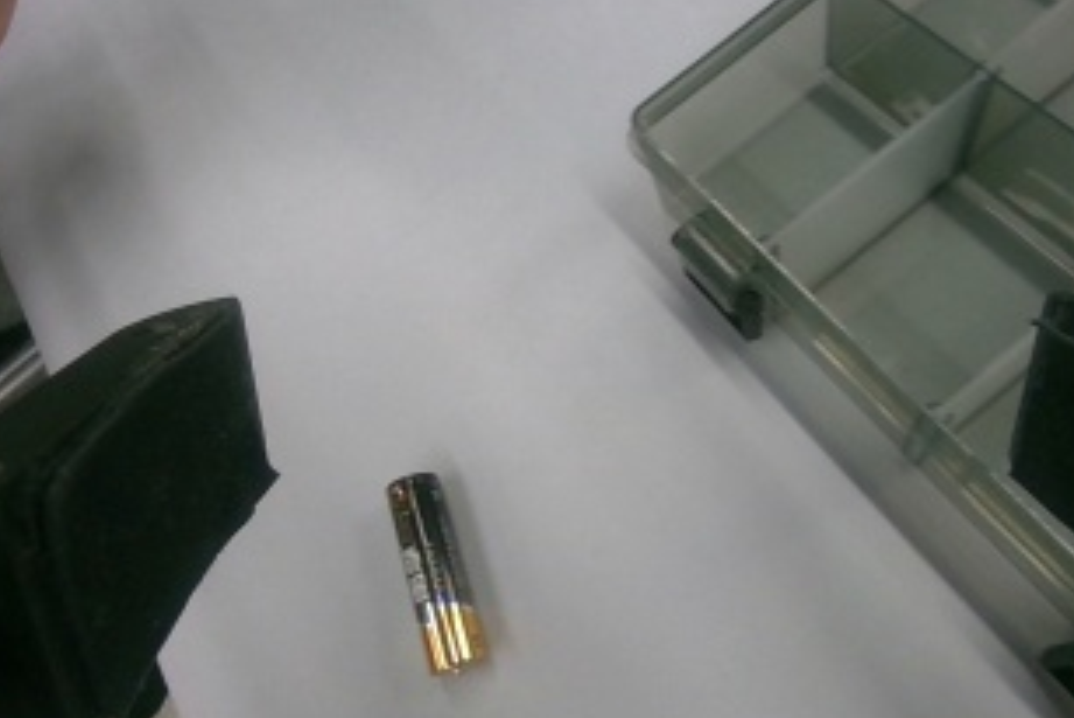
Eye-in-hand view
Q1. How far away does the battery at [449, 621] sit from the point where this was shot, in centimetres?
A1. 18.1

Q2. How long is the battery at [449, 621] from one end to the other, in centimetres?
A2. 4.7

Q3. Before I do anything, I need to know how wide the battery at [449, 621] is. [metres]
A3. 0.013

